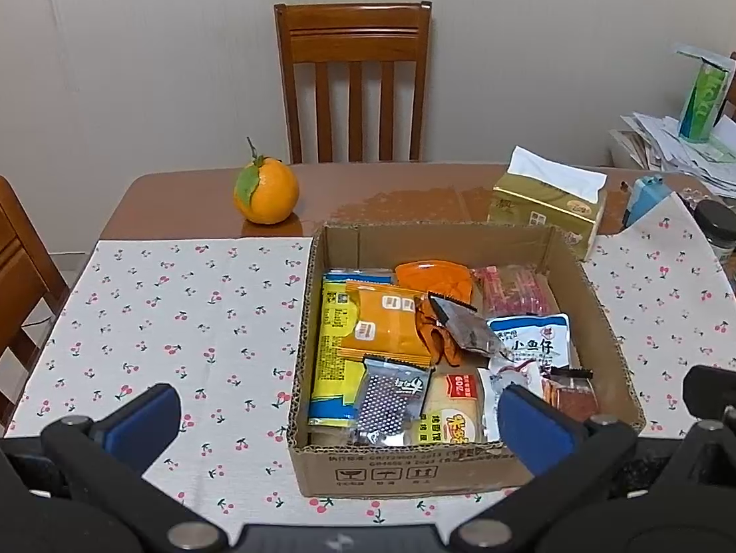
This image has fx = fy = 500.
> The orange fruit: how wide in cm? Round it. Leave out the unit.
8
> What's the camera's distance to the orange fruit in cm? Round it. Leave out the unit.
57
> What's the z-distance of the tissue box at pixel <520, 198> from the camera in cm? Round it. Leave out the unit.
55
